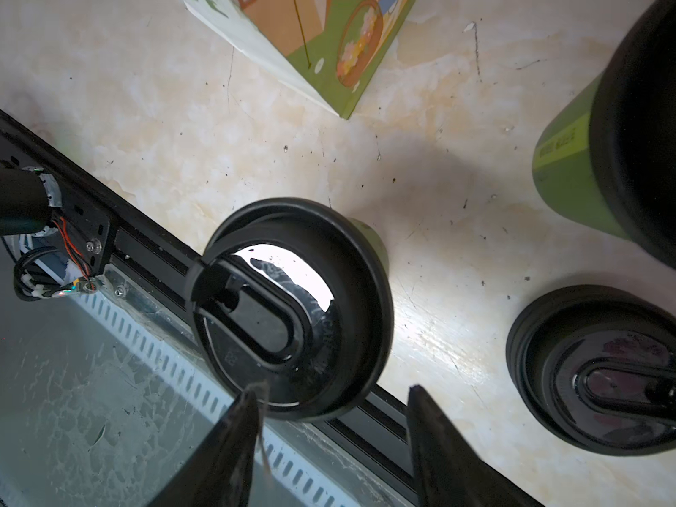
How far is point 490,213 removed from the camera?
0.621 feet

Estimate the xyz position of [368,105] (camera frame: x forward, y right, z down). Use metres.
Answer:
(0.201, 0.021, -0.100)

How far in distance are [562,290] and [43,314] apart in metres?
0.530

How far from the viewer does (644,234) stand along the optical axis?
8.2 cm

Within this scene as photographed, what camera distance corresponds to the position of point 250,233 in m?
0.101

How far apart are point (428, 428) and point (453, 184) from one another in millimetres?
153

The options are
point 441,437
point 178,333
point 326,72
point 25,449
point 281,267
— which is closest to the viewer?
point 441,437

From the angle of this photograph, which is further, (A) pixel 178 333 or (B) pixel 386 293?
(A) pixel 178 333

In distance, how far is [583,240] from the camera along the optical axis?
6.98 inches

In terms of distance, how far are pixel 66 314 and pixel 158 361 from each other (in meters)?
0.145

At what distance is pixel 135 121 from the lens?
263 millimetres

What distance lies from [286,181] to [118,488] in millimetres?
403

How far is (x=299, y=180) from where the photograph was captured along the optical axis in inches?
8.82

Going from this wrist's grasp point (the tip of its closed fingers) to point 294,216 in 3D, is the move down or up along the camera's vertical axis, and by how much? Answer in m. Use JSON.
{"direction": "up", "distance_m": 0.060}

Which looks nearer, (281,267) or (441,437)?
(441,437)

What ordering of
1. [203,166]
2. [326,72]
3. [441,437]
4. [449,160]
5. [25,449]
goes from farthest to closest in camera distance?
[25,449] > [203,166] > [449,160] > [326,72] > [441,437]

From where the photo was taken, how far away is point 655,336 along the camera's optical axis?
0.149 metres

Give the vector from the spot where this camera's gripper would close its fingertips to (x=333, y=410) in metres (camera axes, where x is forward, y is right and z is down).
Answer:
(0.014, 0.002, 0.009)

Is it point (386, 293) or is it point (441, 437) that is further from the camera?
point (386, 293)

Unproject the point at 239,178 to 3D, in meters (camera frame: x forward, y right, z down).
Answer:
(0.239, -0.085, -0.060)

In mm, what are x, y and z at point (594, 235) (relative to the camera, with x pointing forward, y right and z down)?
(175, 155, -11)

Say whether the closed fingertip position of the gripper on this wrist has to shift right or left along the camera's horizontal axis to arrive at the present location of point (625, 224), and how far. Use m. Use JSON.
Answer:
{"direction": "right", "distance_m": 0.088}

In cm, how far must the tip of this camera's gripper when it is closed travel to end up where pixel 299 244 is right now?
5.0

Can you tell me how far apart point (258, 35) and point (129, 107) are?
23.7cm

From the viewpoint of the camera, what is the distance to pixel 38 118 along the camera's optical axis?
30.2 cm

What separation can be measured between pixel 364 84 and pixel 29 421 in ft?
1.879

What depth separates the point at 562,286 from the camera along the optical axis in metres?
0.184
